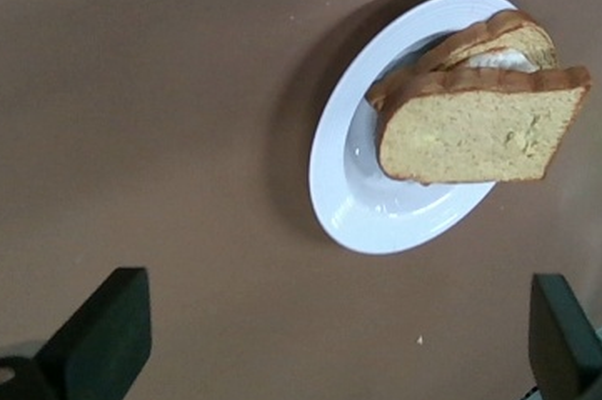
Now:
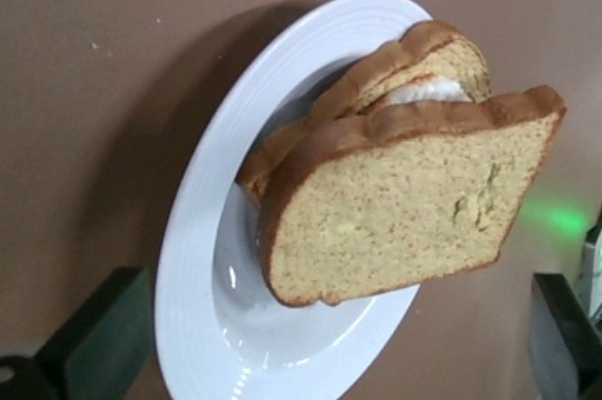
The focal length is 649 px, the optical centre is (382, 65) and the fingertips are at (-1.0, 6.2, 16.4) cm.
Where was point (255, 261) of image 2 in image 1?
[374, 148]
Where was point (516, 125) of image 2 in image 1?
[549, 92]
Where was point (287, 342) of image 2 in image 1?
[392, 201]
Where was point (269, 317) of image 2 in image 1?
[382, 183]
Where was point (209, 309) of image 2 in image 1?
[340, 170]
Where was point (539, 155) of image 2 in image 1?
[571, 113]
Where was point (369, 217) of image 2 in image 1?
[443, 134]
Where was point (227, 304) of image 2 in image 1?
[354, 169]
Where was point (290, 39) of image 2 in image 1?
[403, 22]
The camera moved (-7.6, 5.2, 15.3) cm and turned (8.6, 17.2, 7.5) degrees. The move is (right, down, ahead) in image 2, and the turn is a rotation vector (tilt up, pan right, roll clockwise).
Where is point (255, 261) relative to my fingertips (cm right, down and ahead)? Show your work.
Same point in image 1: (374, 148)
Lens distortion: small
Without the rotation = (374, 148) rotated by (-8.6, -17.2, -7.5) degrees = (188, 271)
Disparity in x = 188 - 255 = -67 px
Pixels from centre = 188 - 382 = -194 px
Depth = (focal length × move right - pixels from centre × move ahead) / disparity = (649 × (-7.6) - (-194) × 15.3) / (-67) = (-4932.4 - (-2968.2)) / (-67) = -1964.2 / (-67) = 29.3 cm
Right of the camera = (x - centre x) × depth / focal length = (255 - 382) × 29.3 / 649 = -5.7 cm
Down from the camera = (y - centre y) × depth / focal length = (261 - 65) × 29.3 / 649 = 8.8 cm
Offset = (right, down, depth) - fingertips = (-5.7, 8.8, 29.3) - (-1.0, 6.2, 16.4) = (-4.7, 2.6, 12.9) cm
If I closed now, would that point be between the fingertips? no
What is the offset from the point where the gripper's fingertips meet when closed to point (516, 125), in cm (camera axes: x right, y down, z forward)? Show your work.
Same point in image 1: (549, 92)
Lens distortion: small
Without the rotation = (549, 92) rotated by (-8.6, -17.2, -7.5) degrees = (360, 180)
Disparity in x = 360 - 516 = -156 px
Pixels from centre = 360 - 382 = -22 px
Depth = (focal length × move right - pixels from centre × move ahead) / disparity = (649 × (-7.6) - (-22) × 15.3) / (-156) = (-4932.4 - (-336.6)) / (-156) = -4595.8 / (-156) = 29.5 cm
Right of the camera = (x - centre x) × depth / focal length = (516 - 382) × 29.5 / 649 = 6.1 cm
Down from the camera = (y - centre y) × depth / focal length = (125 - 65) × 29.5 / 649 = 2.7 cm
Offset = (right, down, depth) - fingertips = (6.1, 2.7, 29.5) - (-1.0, 6.2, 16.4) = (7.1, -3.5, 13.1) cm
If I closed now, would that point be between the fingertips? no
